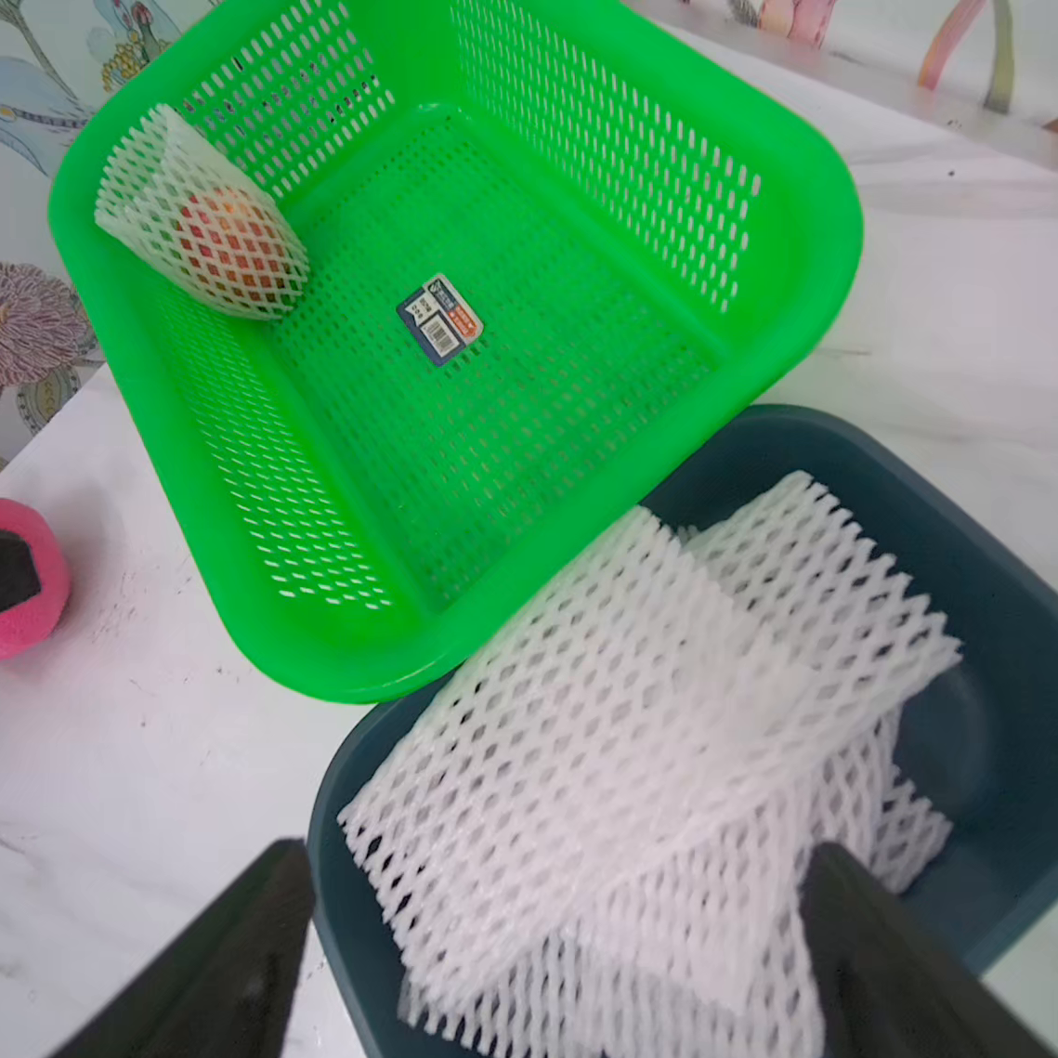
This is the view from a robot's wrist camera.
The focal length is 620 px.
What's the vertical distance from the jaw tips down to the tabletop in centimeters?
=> 17.0 cm
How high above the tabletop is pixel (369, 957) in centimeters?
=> 6.1 cm
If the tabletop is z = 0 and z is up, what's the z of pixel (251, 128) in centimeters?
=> 6.4 cm
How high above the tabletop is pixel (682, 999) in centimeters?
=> 6.7 cm
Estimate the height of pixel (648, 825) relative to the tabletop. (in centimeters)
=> 8.6 cm
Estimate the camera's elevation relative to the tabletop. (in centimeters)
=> 27.4 cm
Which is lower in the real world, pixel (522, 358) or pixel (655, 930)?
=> pixel (522, 358)
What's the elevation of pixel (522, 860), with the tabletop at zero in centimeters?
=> 8.7 cm
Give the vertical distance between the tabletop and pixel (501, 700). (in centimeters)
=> 9.1 cm
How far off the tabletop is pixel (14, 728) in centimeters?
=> 0.0 cm
